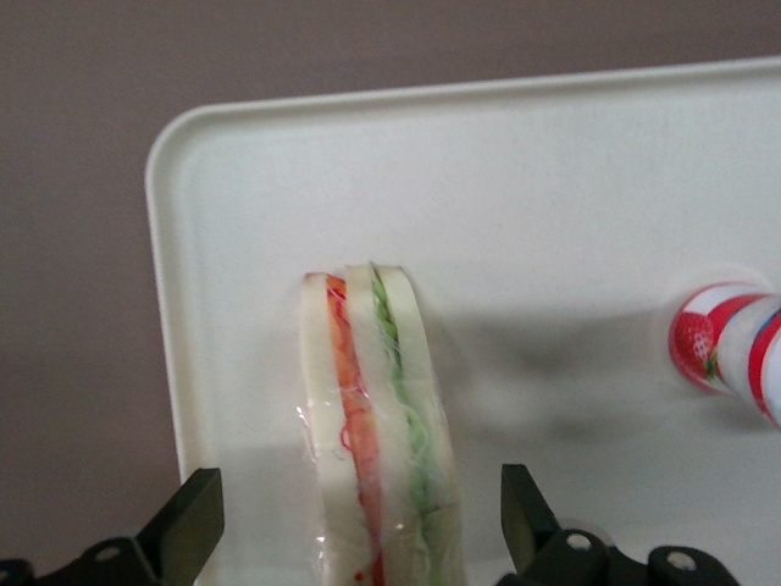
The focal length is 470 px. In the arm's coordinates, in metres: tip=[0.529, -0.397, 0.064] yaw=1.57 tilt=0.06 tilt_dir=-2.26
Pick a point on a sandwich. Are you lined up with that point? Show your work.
Sandwich: at (380, 469)
Spot straight below the gripper: (359, 451)
Offset right in the picture ≈ 0.008 m
Offset up in the picture ≈ 0.001 m
Picture right, in the arm's axes = (cos(yaw), sin(yaw)) = (cos(1.57), sin(1.57)) = (0.001, 1.000)
Picture up, in the arm's axes = (-sin(yaw), cos(yaw)) = (-1.000, 0.001)
Move = offset right · picture right + offset up · picture up = 0.008 · (0.001, 1.000) + 0.001 · (-1.000, 0.001) = (-0.001, 0.008) m
Goal = tip + move = (0.529, -0.397) + (-0.001, 0.008) = (0.528, -0.389) m
Length of the move = √((-0.001)² + 0.008²) = 0.008 m
Lined up (within 0.02 m)? 0.008 < 0.02, so yes
